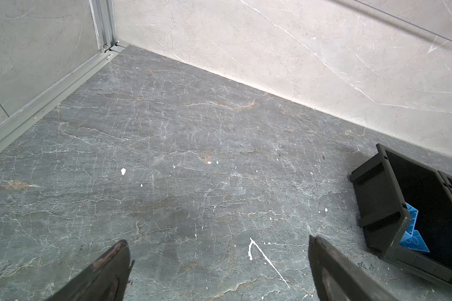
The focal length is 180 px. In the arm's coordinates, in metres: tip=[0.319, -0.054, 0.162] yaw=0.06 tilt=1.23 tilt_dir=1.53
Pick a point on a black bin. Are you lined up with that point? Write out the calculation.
Black bin: pixel (392, 180)
Where the gripper would land if it went straight down: (184, 296)
Gap right in the picture ≈ 0.295 m
Gap up in the picture ≈ 0.131 m
Picture right, in the arm's axes = (cos(yaw), sin(yaw)) = (cos(0.06), sin(0.06)) = (0.998, 0.060)
Picture up, in the arm's axes = (-sin(yaw), cos(yaw)) = (-0.060, 0.998)
Move = gap right × picture right + gap up × picture up = 0.295 × (0.998, 0.060) + 0.131 × (-0.060, 0.998) = (0.287, 0.148) m
Target = tip + move = (0.319, -0.054) + (0.287, 0.148) = (0.606, 0.094) m
Length of the move = √(0.287² + 0.148²) = 0.323 m
Lined up (within 0.02 m)? 0.323 ≥ 0.02, so no
